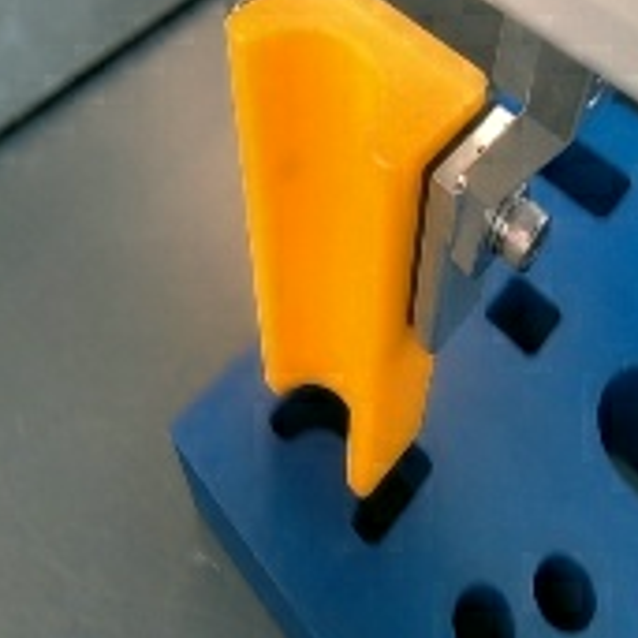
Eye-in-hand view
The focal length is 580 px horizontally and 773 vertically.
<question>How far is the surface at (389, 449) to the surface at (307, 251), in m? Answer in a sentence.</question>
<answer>In the real scene, the surface at (389, 449) and the surface at (307, 251) are separated by 0.049 meters, point to point.</answer>
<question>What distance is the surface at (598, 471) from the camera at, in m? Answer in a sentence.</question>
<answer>The range from the camera to the surface at (598, 471) is 0.190 meters.</answer>
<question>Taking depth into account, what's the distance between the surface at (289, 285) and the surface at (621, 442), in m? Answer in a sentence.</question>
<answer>Measured in 3D, the distance from the surface at (289, 285) to the surface at (621, 442) is 0.161 meters.</answer>
